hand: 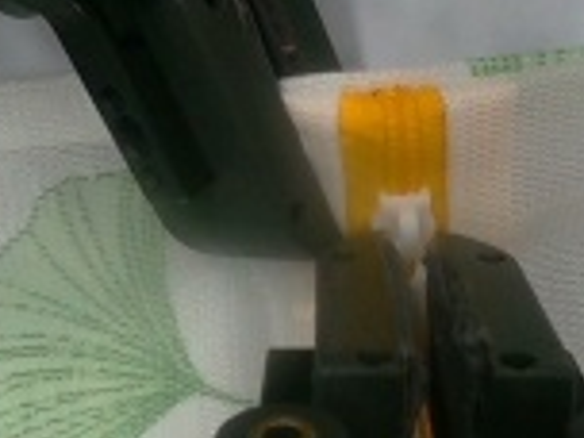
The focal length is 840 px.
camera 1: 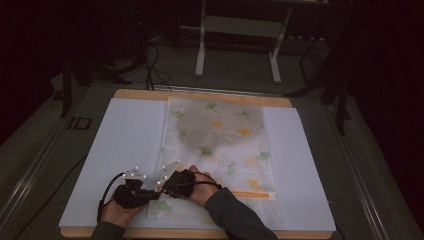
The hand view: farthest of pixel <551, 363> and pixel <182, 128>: pixel <182, 128>
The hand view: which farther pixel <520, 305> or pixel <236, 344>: pixel <236, 344>
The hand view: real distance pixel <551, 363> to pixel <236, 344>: 1.8 inches
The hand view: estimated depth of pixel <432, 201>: 3.9 inches
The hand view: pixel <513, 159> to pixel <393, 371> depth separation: 1.2 inches
